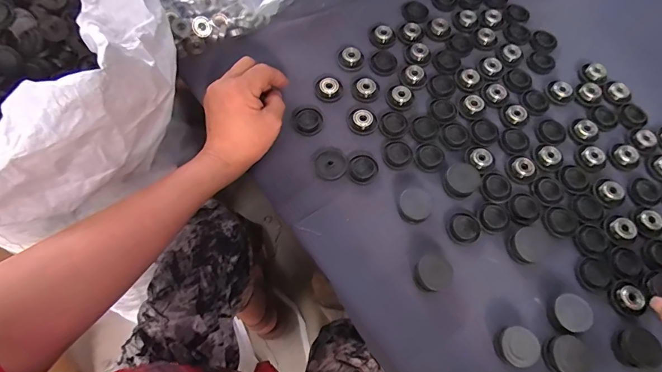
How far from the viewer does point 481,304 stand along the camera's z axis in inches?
13.88

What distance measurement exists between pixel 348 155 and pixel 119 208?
0.22 metres

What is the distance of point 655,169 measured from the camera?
41.6 cm

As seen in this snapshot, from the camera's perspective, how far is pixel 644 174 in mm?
411

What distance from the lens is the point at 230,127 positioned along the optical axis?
1.193ft

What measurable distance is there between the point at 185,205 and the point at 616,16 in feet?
1.98

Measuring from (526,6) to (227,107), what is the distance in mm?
429

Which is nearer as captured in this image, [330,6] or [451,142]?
[451,142]

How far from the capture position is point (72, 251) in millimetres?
287

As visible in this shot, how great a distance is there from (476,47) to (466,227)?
9.54 inches

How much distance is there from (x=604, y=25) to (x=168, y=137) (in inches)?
23.15

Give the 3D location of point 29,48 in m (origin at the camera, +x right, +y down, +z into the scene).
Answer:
(-0.382, -0.175, 0.475)

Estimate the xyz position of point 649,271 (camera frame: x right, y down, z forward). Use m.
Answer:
(0.311, 0.083, 0.366)

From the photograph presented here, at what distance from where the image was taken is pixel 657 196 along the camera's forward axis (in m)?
0.40

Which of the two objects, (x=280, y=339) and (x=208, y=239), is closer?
(x=208, y=239)

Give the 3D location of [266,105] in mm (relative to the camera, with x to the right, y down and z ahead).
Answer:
(-66, -83, 384)

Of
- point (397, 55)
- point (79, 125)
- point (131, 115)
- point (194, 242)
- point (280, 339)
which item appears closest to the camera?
point (79, 125)

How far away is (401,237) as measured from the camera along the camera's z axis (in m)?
0.37

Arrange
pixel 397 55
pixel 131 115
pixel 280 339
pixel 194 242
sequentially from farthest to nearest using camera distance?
pixel 280 339
pixel 397 55
pixel 194 242
pixel 131 115

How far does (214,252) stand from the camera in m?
0.41

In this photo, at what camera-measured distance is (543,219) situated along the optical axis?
0.38 meters

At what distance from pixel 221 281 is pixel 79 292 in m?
0.15

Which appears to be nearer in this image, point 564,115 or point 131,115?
point 131,115
